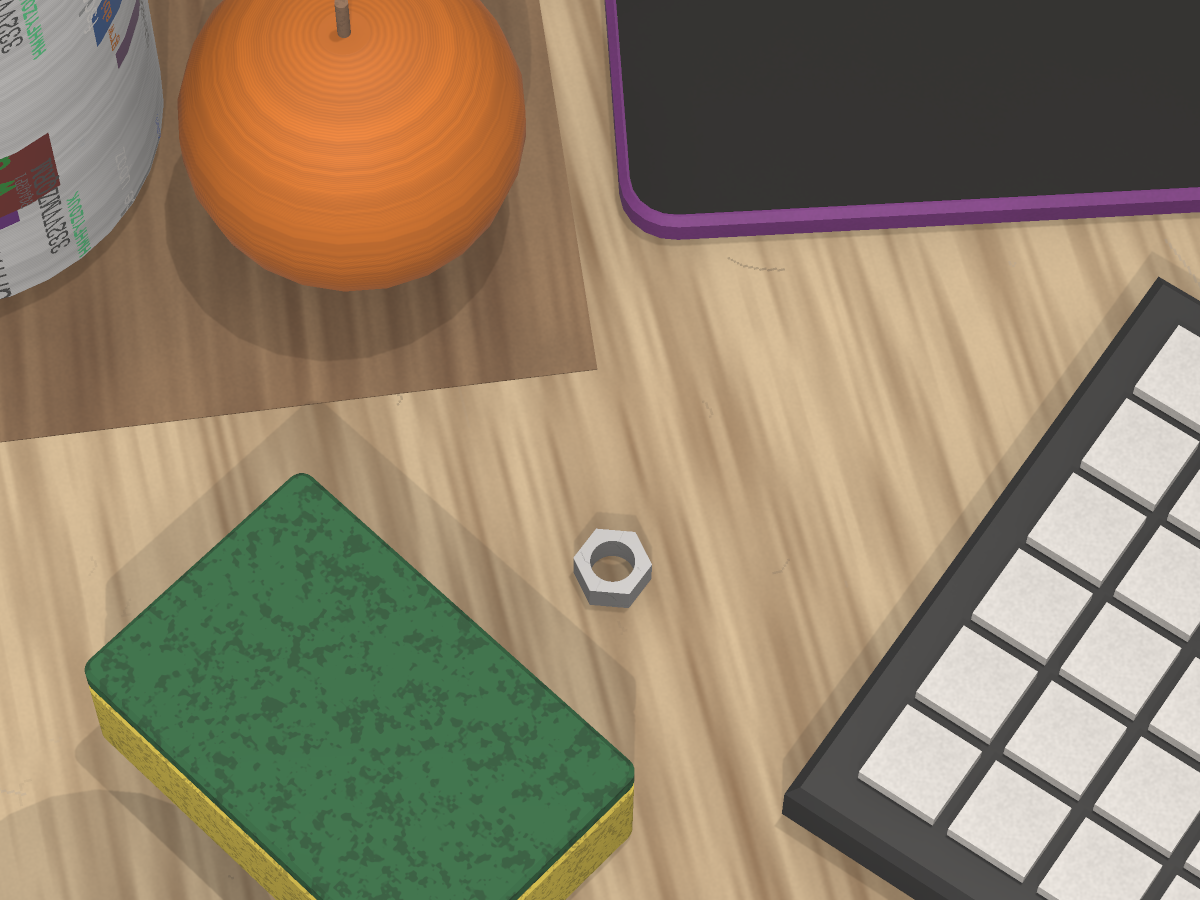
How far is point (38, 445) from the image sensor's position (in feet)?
2.466

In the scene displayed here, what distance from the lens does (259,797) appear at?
0.687 meters

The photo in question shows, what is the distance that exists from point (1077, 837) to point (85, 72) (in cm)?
22.7

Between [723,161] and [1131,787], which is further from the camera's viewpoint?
[723,161]

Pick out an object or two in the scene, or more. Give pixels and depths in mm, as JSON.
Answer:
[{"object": "sponge", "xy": [355, 723], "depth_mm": 693}]

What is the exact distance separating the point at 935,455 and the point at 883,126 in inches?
2.73

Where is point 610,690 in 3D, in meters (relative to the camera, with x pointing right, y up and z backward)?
(0.002, -0.045, -0.730)

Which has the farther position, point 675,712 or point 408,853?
point 675,712

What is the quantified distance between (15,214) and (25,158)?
0.057 feet

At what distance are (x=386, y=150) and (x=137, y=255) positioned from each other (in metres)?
0.075

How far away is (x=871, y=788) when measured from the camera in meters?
0.707

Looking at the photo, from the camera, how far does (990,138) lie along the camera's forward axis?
2.537ft

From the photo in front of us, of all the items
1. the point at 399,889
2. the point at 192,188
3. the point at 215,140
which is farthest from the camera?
the point at 192,188

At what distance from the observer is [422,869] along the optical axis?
0.681m

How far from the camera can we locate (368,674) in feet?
2.287

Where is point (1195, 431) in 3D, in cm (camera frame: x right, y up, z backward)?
(11.2, 0.3, -73.9)

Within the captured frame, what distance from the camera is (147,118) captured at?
76.0cm

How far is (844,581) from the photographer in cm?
74.0
